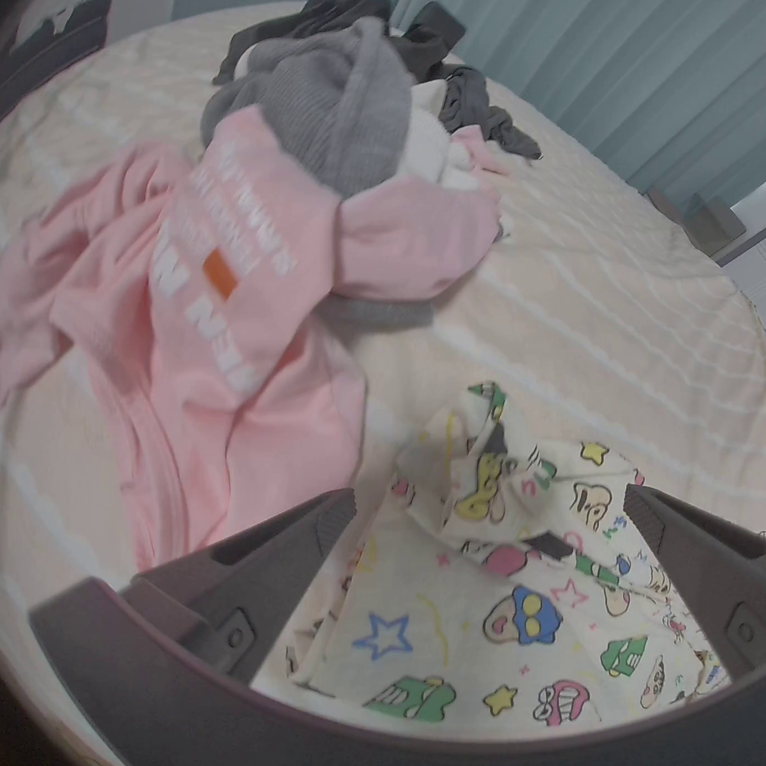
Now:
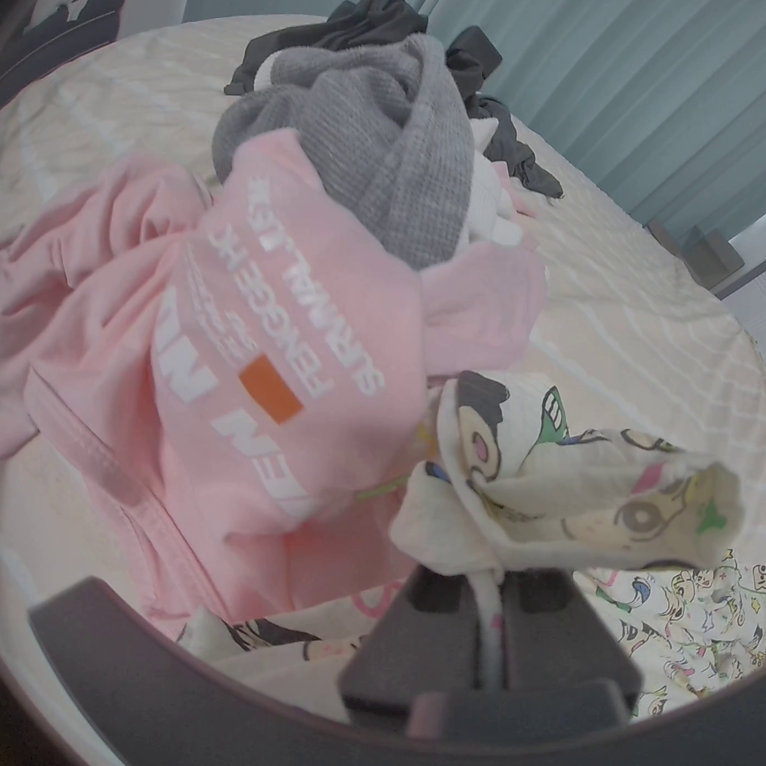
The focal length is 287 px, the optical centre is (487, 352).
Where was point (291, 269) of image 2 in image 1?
[239, 189]
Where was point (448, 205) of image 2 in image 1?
[376, 149]
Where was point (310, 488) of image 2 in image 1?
[245, 353]
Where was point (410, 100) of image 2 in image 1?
[351, 71]
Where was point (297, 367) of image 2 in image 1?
[238, 254]
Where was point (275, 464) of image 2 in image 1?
[222, 334]
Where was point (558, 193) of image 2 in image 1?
[536, 154]
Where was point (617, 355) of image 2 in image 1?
[588, 302]
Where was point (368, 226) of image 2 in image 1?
[309, 168]
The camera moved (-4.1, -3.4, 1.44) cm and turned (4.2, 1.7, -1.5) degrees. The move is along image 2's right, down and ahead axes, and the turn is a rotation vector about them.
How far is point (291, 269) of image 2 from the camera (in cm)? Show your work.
In image 1: (239, 189)
Lens distortion: too large to triangulate
Estimated depth ≈ 6.2 cm
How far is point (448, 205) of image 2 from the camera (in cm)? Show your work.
In image 1: (376, 149)
Lens distortion: too large to triangulate
Estimated depth ≈ 11.2 cm
